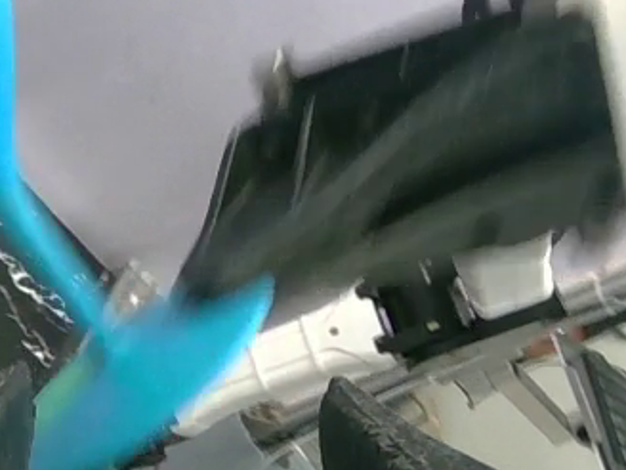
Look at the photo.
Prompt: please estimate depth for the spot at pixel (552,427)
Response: 95.3 cm

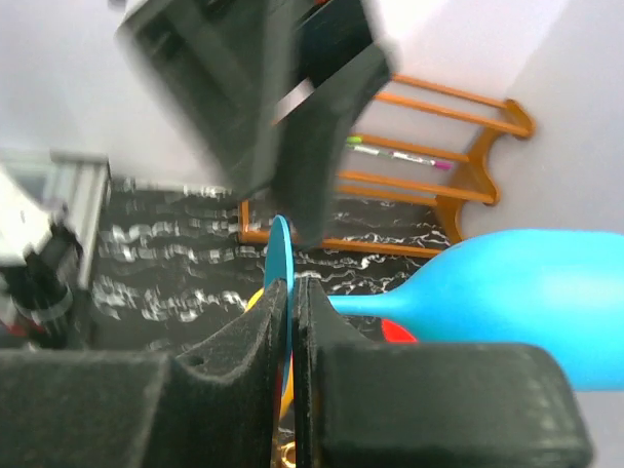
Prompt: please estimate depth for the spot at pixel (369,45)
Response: 22.4 cm

